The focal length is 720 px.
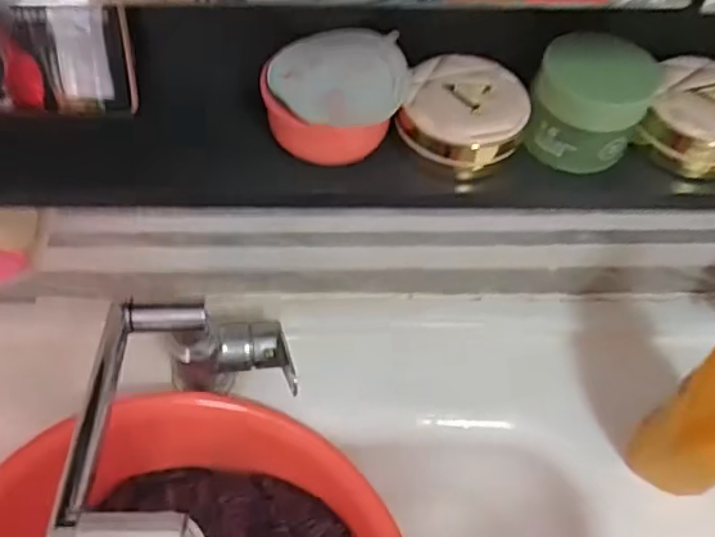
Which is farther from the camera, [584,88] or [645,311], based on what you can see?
[645,311]

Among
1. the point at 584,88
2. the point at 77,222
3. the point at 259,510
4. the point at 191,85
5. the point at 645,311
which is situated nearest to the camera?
the point at 584,88

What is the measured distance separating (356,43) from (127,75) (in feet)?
0.425

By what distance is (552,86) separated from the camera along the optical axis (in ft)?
1.298

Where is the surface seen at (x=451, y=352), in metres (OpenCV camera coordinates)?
(0.105, 0.095, 0.817)

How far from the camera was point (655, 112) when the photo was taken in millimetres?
417

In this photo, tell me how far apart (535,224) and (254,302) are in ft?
0.851

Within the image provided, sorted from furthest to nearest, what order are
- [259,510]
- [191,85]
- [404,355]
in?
[404,355]
[259,510]
[191,85]

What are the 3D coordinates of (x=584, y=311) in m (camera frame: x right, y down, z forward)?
(0.218, 0.041, 0.705)

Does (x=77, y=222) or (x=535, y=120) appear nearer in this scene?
(x=535, y=120)

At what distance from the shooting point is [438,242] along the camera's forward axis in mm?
647

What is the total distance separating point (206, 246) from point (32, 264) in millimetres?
139

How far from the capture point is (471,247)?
64.9cm

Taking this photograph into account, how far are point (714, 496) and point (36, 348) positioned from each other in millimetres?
650

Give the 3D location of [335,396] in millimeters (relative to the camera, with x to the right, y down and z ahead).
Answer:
(-26, 152, 856)

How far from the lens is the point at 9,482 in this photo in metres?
0.537

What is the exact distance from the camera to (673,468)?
22.40 inches

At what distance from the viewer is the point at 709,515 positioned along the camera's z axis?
61.5 cm

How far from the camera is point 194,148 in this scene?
0.456 meters

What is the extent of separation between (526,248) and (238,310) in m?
0.266

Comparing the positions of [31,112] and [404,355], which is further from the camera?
[404,355]

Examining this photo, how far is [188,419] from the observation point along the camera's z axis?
2.004ft

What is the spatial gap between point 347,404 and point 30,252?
17.41 inches
